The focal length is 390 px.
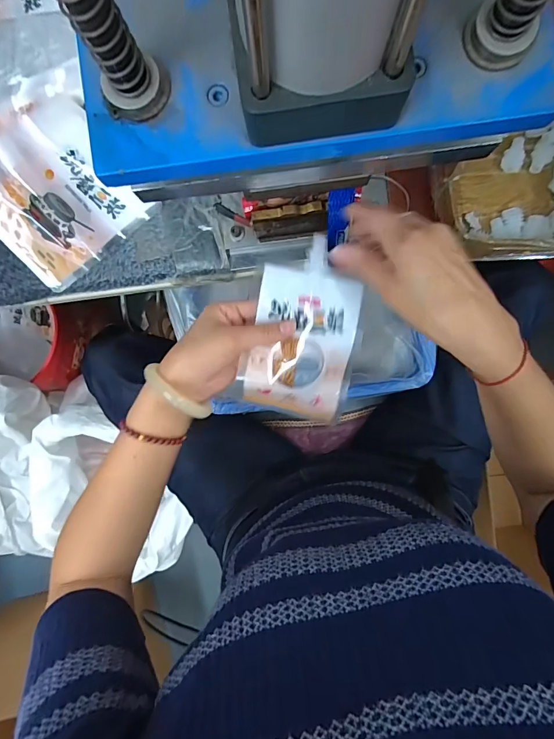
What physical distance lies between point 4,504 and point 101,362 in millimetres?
734

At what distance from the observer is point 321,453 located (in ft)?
2.106

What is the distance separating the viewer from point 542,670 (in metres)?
0.184

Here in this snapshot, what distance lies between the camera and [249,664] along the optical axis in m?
0.208

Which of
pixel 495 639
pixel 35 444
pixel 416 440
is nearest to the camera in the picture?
pixel 495 639

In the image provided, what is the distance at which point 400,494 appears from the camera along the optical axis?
0.427 m

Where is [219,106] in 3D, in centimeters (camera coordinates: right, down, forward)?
(-2.9, -13.4, 19.6)

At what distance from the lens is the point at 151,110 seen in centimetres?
19.6

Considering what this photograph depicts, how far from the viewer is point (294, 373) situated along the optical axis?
1.203 ft

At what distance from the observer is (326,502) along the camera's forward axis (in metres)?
0.408

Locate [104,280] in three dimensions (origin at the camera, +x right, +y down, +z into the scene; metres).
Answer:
(-0.197, -0.102, 0.439)

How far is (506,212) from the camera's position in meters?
0.402

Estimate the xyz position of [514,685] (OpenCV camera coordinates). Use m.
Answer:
(0.110, 0.147, 0.180)

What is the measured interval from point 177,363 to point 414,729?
27.4 centimetres

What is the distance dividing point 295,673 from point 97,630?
0.201 metres

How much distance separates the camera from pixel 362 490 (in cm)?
42.2

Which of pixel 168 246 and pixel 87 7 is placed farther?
pixel 168 246

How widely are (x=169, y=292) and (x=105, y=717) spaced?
468 mm

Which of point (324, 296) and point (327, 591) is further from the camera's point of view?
point (324, 296)

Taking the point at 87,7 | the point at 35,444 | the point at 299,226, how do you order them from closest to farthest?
the point at 87,7
the point at 299,226
the point at 35,444

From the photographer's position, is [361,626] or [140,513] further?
[140,513]

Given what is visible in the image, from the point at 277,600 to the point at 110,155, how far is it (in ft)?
0.875

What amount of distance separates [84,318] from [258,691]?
2.786ft
